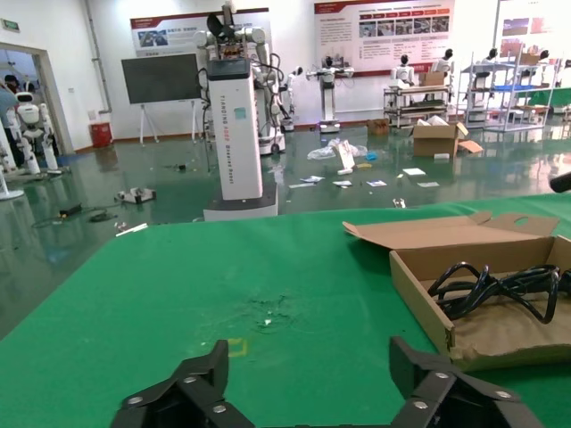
farther one between the surface at (126, 84) and the surface at (363, 275) = The surface at (126, 84).
farther one between the surface at (128, 267) and the surface at (74, 53) = The surface at (74, 53).
farther one between the surface at (500, 180) and the surface at (308, 48) = The surface at (308, 48).
real distance the surface at (126, 84) to the surface at (74, 53) = 89 cm.
the surface at (441, 55) z-depth = 599 cm.
Distance (the surface at (128, 267), the surface at (308, 48)) = 623 cm.
spatial distance the surface at (441, 55) to the surface at (363, 275) = 664 cm.
